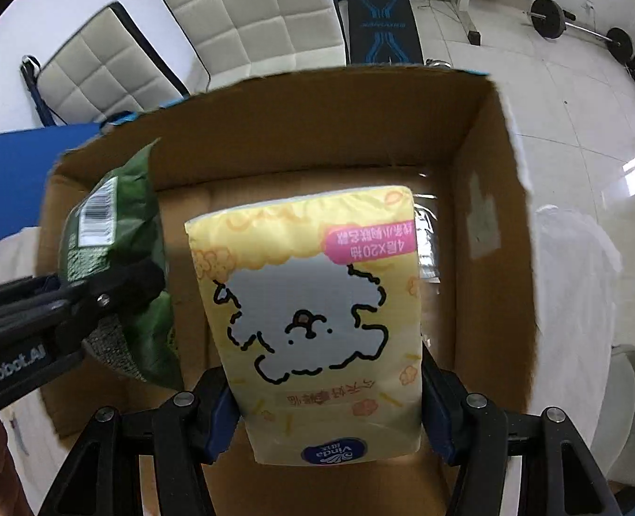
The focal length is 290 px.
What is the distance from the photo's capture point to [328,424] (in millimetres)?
85

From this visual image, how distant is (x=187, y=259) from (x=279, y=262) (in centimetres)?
17.9

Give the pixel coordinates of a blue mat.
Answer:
[18, 179]

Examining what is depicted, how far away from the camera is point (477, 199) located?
14.4cm

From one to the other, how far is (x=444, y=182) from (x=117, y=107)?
87.3 cm

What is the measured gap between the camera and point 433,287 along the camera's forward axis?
0.191 metres

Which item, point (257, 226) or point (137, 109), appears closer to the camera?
point (257, 226)

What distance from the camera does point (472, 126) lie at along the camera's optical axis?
12.4cm

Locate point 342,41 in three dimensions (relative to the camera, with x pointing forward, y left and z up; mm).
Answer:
(568, -54, 542)

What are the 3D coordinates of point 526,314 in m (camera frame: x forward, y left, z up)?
(0.095, -0.087, -0.023)

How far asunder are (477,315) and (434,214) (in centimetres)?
8.0

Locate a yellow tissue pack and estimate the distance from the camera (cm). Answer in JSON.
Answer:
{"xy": [313, 306], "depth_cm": 7.8}

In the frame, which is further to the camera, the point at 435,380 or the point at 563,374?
the point at 563,374

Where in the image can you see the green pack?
(116, 249)

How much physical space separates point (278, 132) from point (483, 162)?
4.36 inches

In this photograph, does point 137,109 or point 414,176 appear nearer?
point 414,176

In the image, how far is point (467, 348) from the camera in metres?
0.158

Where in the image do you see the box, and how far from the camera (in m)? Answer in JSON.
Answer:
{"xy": [491, 240], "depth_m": 0.130}

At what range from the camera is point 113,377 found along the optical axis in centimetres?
21.3

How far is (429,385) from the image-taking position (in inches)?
3.22

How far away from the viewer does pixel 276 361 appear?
82 millimetres
